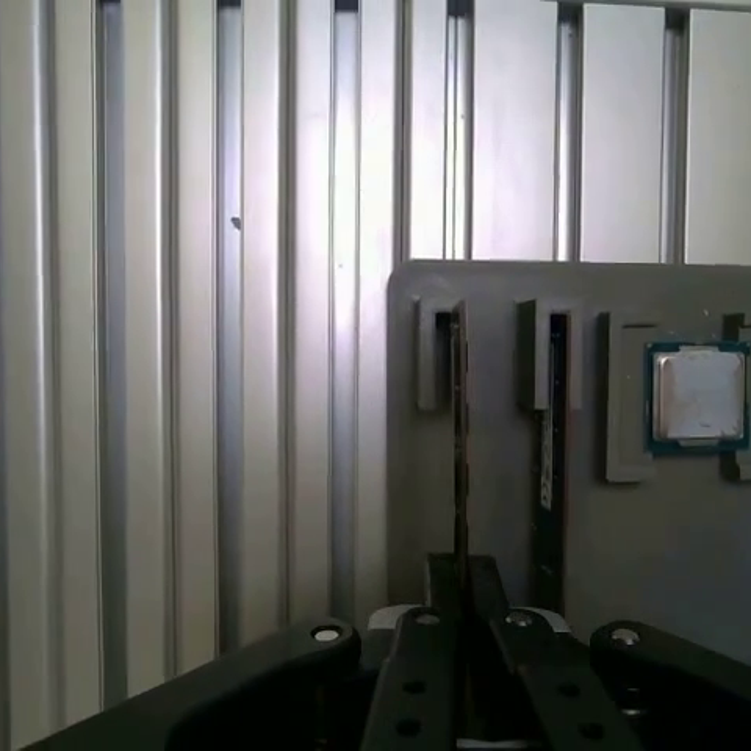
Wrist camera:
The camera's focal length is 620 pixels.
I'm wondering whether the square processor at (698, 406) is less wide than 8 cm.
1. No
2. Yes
2.
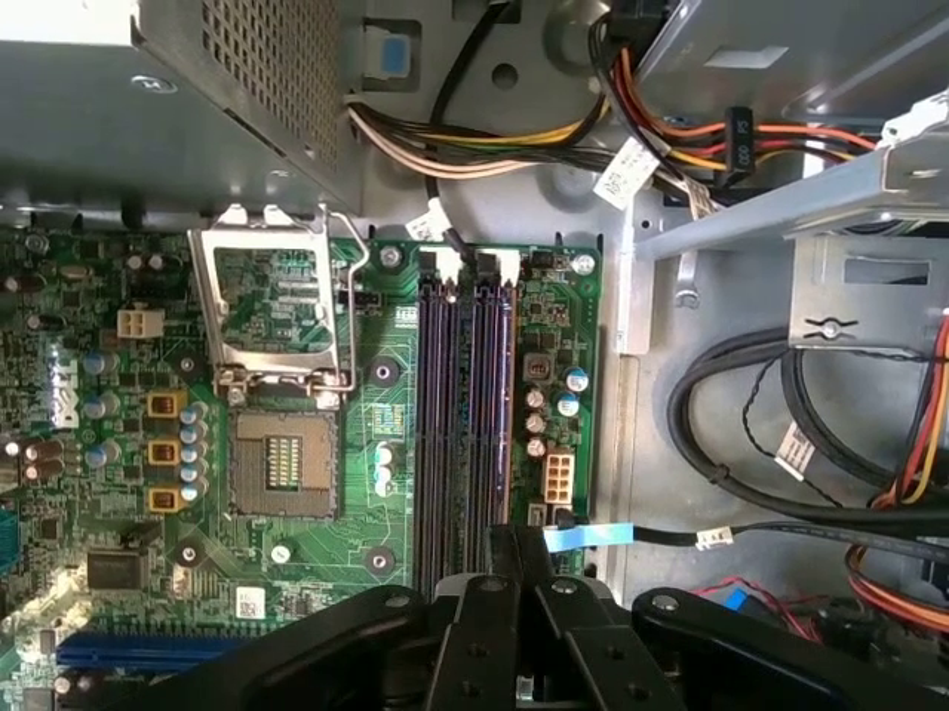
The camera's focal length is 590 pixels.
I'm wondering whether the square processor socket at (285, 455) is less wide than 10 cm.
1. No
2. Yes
2.
